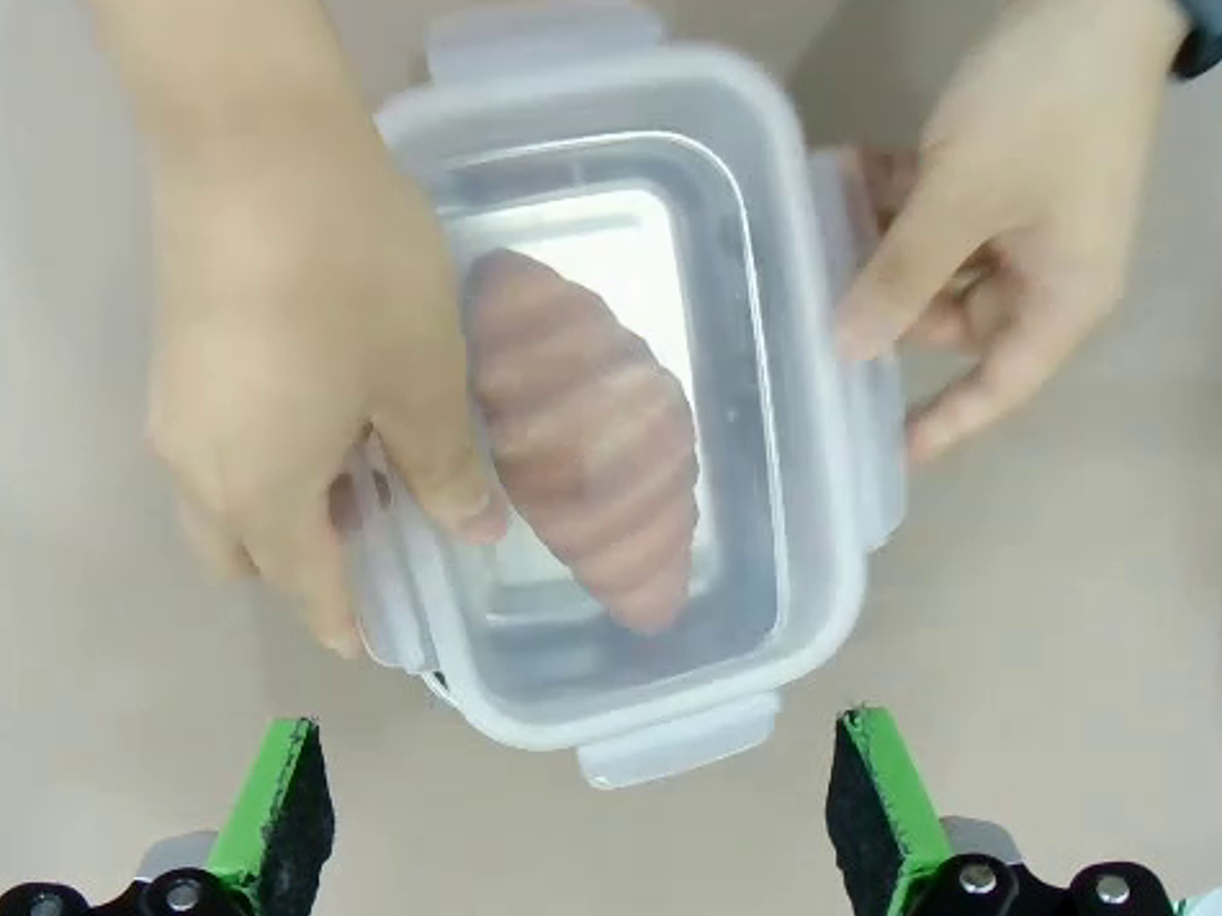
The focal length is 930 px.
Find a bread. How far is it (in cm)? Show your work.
Location: (590, 451)
Edge pixels: (498, 464), (688, 409)
Apparent size = √((688 - 498)² + (464 - 409)²) = 198 px
Actual size ≈ 6.0 cm
Distance = focal length × actual size / apparent size = 930 × 6.0 / 198 = 28.2 cm
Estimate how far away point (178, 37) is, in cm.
15.1
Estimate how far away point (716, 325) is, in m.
0.280
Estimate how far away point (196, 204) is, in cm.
16.8
